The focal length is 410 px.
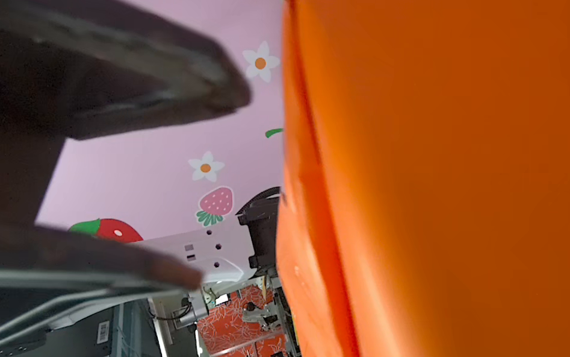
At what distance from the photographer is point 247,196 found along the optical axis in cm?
86.9

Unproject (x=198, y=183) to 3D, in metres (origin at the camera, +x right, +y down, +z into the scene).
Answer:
(-0.159, 0.012, 0.824)

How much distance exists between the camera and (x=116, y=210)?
2.673ft

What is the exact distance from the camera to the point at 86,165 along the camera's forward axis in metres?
0.759

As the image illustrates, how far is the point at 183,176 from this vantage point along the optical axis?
811mm

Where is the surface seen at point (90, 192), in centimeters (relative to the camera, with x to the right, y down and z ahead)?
(-33.4, 2.8, 78.5)

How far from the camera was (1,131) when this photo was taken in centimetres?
12.2

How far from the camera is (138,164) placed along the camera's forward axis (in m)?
0.780

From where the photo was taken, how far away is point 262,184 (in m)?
0.861

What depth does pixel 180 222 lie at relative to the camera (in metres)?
0.863

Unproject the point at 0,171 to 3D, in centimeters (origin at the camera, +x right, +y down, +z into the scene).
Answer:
(-7.4, -0.1, 12.2)

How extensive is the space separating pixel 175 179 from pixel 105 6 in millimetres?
751

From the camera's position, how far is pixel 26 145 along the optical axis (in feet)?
0.417
